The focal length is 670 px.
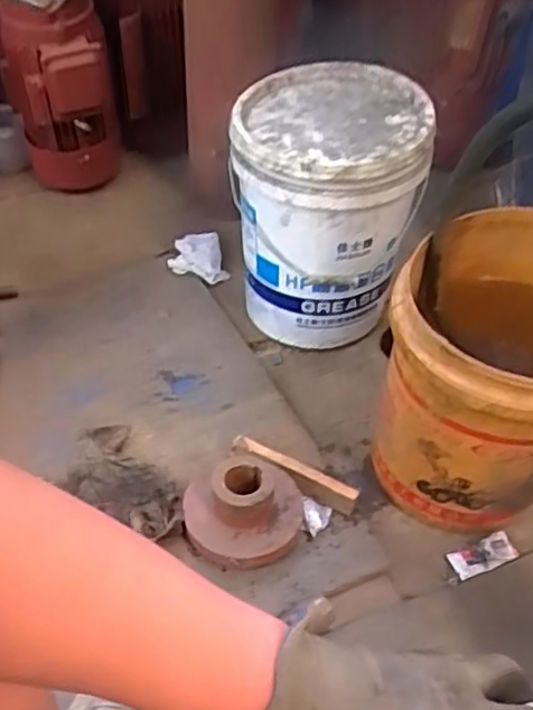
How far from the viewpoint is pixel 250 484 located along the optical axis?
0.854m

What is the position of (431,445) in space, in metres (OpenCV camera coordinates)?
(0.202, 0.117, 0.841)

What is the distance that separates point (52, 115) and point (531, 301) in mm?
873

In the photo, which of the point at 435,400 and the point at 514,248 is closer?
the point at 435,400

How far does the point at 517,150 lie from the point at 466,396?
1.979 feet

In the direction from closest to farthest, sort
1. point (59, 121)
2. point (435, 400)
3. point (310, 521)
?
point (435, 400)
point (310, 521)
point (59, 121)

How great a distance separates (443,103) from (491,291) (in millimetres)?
708

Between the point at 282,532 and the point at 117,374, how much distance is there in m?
0.402

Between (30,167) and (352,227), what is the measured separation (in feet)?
2.533

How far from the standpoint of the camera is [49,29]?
46.71 inches

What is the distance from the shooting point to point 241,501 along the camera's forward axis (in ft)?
2.723

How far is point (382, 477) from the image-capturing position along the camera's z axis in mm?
962

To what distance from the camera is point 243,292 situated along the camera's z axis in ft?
4.014

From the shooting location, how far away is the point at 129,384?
1075mm

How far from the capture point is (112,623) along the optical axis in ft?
0.852

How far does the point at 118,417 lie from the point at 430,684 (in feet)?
2.493

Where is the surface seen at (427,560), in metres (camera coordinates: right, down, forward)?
(0.222, 0.285, 0.905)

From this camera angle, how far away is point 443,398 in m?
0.774

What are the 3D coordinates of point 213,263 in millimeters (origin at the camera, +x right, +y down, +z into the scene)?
(-98, -148, 1270)

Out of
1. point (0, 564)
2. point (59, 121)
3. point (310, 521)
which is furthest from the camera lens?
point (59, 121)

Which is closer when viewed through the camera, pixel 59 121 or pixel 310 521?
pixel 310 521

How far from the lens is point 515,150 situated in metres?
1.195
